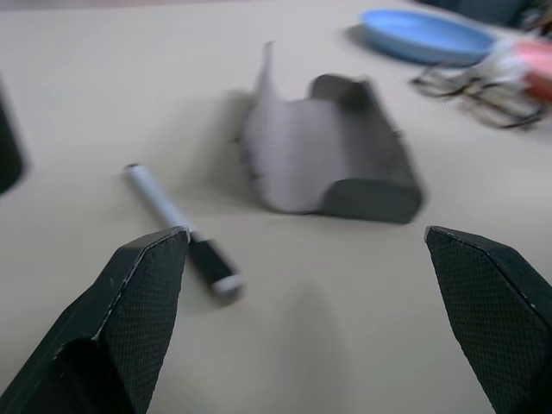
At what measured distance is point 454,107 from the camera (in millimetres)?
331

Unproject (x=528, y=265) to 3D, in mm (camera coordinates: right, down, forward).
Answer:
(52, 12, 70)

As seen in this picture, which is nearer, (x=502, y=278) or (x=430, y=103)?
(x=502, y=278)

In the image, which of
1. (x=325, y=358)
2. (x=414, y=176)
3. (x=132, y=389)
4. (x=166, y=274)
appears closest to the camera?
(x=132, y=389)

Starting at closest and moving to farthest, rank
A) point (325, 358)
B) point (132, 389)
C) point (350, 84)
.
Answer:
point (132, 389)
point (325, 358)
point (350, 84)

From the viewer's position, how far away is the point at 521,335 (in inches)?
2.46

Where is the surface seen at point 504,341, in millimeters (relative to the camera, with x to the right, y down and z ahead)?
(45, 26, 67)

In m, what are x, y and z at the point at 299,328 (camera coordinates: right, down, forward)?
(0.009, 0.048, 0.136)

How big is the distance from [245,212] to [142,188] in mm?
59

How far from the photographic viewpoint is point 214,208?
18.2 centimetres

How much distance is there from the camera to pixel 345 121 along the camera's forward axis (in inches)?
10.63

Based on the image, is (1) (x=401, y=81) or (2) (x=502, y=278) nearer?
(2) (x=502, y=278)

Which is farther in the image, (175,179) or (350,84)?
(350,84)

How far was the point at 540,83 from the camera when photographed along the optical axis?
0.366 metres

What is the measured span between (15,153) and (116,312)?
0.580ft

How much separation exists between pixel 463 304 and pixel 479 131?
27.1 centimetres

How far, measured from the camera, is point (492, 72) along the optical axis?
0.366 metres

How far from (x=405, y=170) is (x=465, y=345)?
13.4 cm

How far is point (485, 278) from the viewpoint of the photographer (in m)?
0.074

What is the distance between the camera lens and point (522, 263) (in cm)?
7.1

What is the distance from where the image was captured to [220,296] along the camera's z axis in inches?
5.63

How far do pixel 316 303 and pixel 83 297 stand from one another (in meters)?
0.102

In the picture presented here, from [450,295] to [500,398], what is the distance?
0.026 metres
